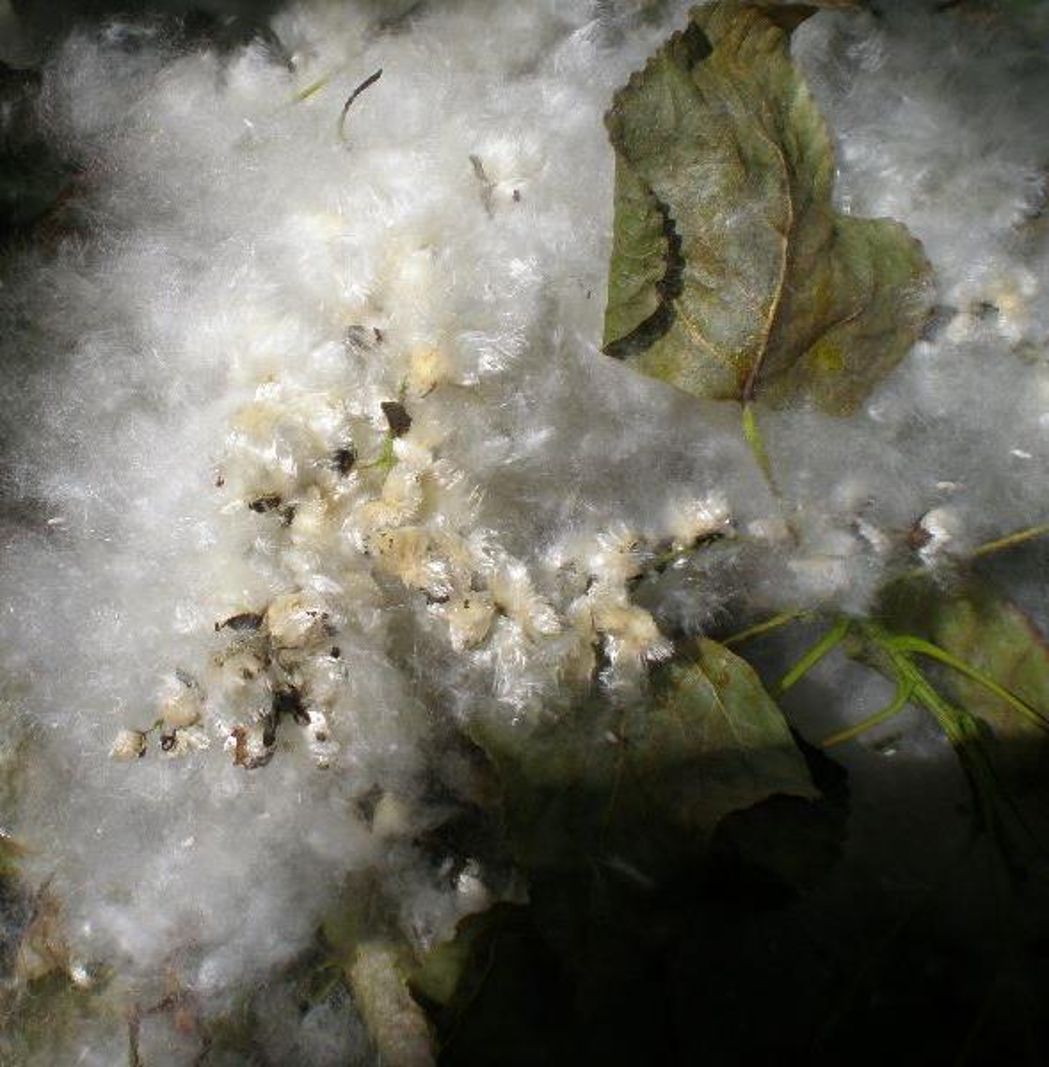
| camera range to the cream-colored seed capsule near (296, 619) | 23.7 cm |
| the green stem near (873, 719)–the green plant stalk near (952, 730) distance | 1.2 cm |
| depth to the green plant stalk near (952, 730) | 24.4 cm |
| the green stem near (873, 719) observed depth | 24.8 cm |
| camera depth of the thin twig near (768, 625) | 24.8 cm |
| estimated depth of the surface at (310, 159) | 26.5 cm |
